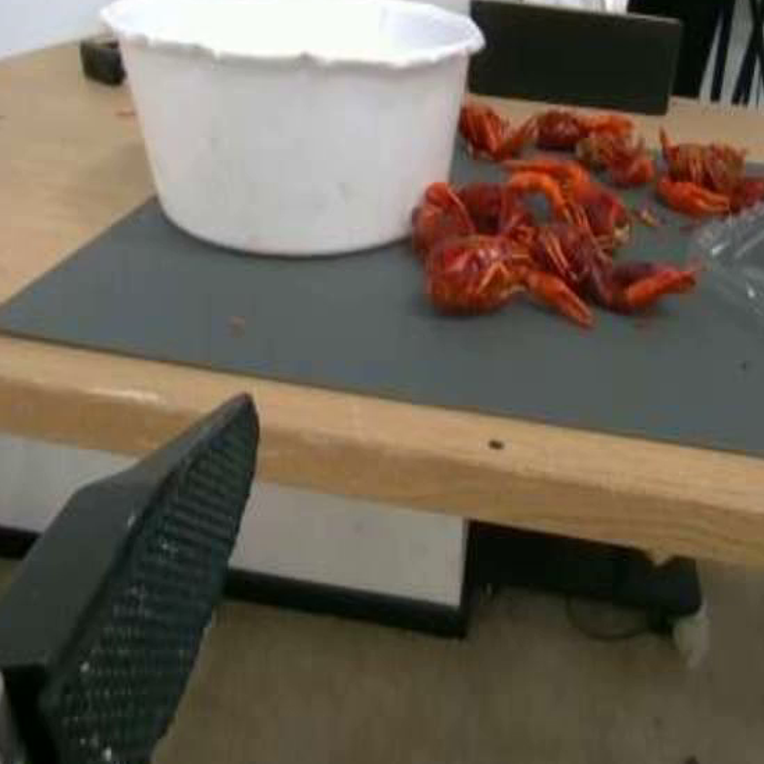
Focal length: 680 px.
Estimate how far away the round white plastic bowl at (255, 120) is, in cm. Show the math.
True size ≈ 18.7 cm
Opposite edges: (139, 120), (455, 120)
Size in the image = 455 − 139 = 316 px
Depth = focal length × true size ÷ size in the image = 680 × 18.7 ÷ 316 = 40.2 cm
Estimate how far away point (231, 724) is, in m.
1.064
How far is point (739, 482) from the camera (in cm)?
27.2
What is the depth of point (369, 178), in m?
0.398
